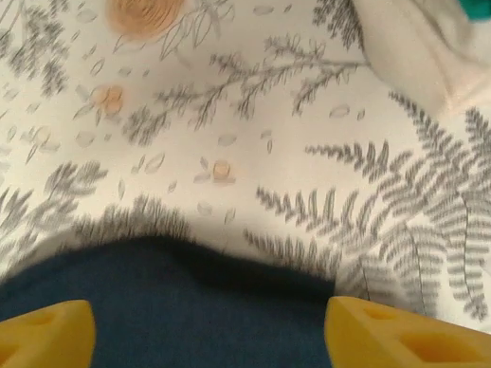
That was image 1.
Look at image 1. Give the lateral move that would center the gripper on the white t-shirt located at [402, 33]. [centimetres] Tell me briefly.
7.8 cm right, roughly.

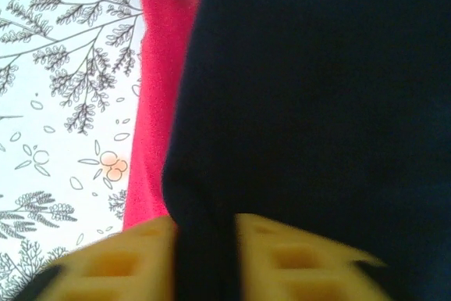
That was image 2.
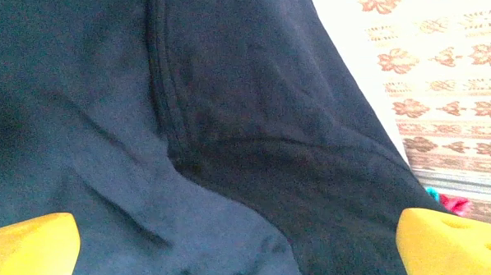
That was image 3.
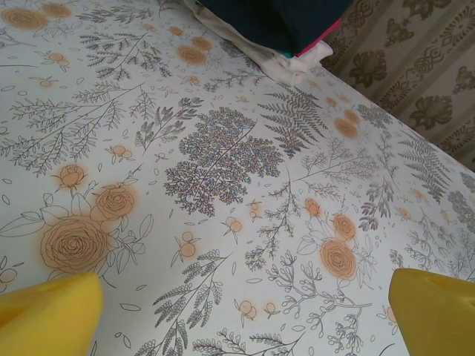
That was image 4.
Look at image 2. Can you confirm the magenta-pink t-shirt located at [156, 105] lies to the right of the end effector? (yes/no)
No

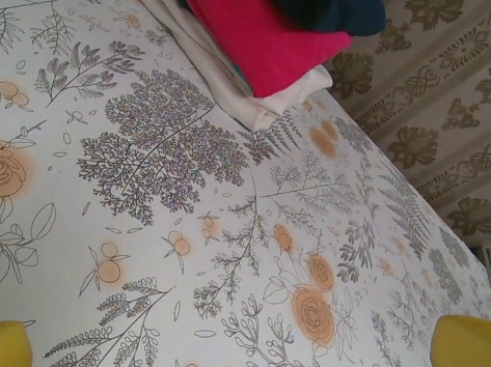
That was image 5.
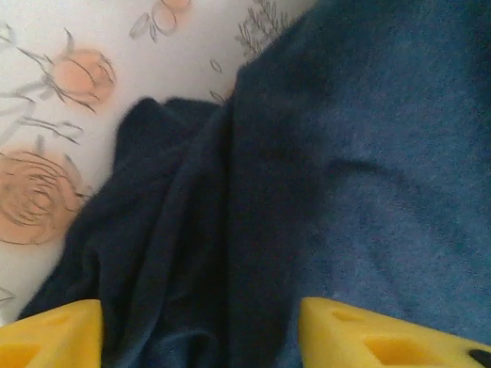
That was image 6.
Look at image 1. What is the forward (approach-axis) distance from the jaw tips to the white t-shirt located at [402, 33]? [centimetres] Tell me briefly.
Approx. 8.7 cm.

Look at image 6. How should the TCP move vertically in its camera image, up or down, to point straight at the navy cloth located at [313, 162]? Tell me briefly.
Up, in the image.

